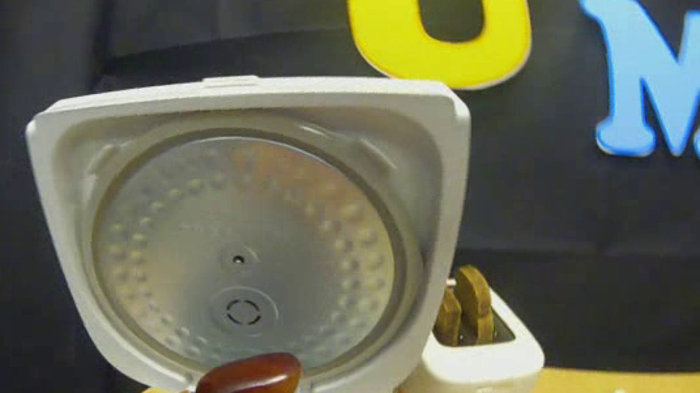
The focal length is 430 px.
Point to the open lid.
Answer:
(246, 248)

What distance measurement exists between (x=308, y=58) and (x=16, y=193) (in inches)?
24.09

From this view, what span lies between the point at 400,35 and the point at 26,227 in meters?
0.783

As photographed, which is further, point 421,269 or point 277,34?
point 277,34

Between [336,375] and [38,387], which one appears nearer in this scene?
[336,375]

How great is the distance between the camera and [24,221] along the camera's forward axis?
634mm

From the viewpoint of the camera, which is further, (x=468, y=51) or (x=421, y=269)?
(x=468, y=51)

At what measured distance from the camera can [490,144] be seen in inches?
23.68

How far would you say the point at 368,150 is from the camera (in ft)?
0.654

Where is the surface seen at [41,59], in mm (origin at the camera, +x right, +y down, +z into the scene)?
(-580, -327, 627)

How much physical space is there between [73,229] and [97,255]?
22 millimetres

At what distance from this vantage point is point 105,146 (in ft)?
0.636

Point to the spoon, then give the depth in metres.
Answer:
(240, 387), 0.095 metres

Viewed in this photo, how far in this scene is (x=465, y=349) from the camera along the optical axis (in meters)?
0.353

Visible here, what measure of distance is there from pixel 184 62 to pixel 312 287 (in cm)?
60.7

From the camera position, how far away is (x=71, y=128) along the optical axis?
0.179 m

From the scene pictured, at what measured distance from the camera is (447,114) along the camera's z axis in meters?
0.188

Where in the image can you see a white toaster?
(468, 381)

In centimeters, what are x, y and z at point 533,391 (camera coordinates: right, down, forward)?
(27.8, 28.8, 49.2)

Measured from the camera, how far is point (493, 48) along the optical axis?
57.9cm
